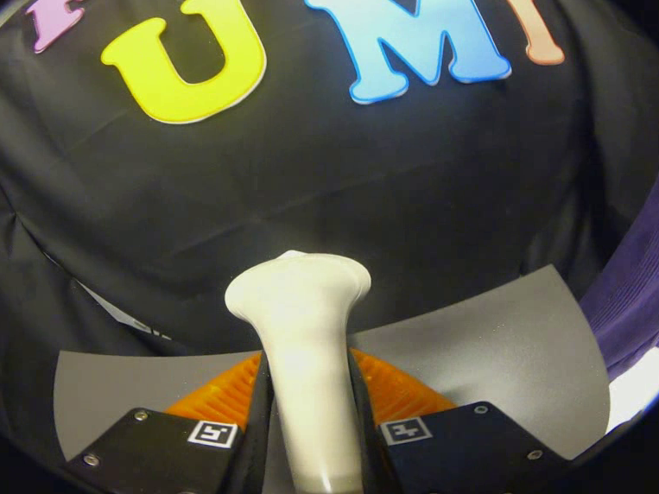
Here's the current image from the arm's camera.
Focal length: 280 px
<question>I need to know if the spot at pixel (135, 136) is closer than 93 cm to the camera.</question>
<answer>Yep.</answer>
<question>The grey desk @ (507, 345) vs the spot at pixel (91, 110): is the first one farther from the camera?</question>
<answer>Nope.</answer>
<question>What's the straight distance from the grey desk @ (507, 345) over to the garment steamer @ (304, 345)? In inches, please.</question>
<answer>Roughly 5.0 in.</answer>
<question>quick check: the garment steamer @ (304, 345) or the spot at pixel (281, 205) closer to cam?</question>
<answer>The garment steamer @ (304, 345).</answer>
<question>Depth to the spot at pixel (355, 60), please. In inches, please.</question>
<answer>Roughly 16.3 in.</answer>
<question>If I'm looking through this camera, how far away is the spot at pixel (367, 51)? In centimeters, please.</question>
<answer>Roughly 40.1 cm.</answer>
